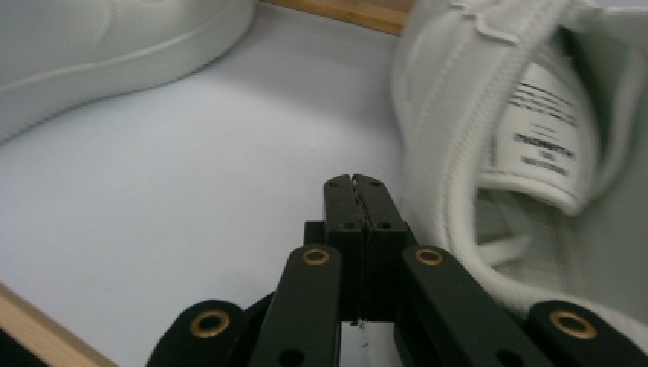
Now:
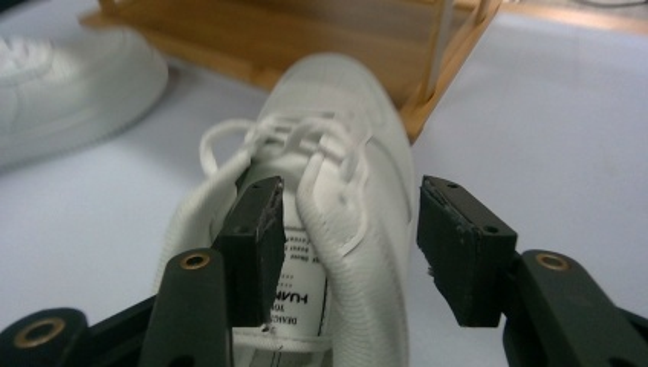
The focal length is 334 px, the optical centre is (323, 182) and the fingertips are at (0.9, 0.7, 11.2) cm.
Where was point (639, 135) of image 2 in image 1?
out of view
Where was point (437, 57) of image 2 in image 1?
out of view
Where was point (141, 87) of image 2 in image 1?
[232, 15]
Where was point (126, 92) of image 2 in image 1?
[220, 18]
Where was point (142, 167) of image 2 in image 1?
[249, 101]
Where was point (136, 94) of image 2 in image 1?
[229, 21]
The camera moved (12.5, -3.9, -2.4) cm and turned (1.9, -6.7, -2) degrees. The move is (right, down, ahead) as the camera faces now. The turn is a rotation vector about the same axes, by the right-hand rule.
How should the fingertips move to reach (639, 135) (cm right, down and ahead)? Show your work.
Same point in image 1: out of view, so can't triangulate
Depth ≈ 23.8 cm
Right of the camera ≈ 22.8 cm
Down from the camera ≈ -3.4 cm
Offset = (right, down, depth) - fingertips = (22.8, -3.4, 23.8) - (0.9, 0.7, 11.2) = (21.9, -4.1, 12.6) cm
Would the fingertips close on that exact spot? no
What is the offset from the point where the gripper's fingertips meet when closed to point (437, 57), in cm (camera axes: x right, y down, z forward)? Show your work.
Same point in image 1: out of view, so can't triangulate
Depth ≈ 23.9 cm
Right of the camera ≈ 8.3 cm
Down from the camera ≈ -9.1 cm
Offset = (right, down, depth) - fingertips = (8.3, -9.1, 23.9) - (0.9, 0.7, 11.2) = (7.4, -9.8, 12.7) cm
Would the fingertips close on that exact spot? no
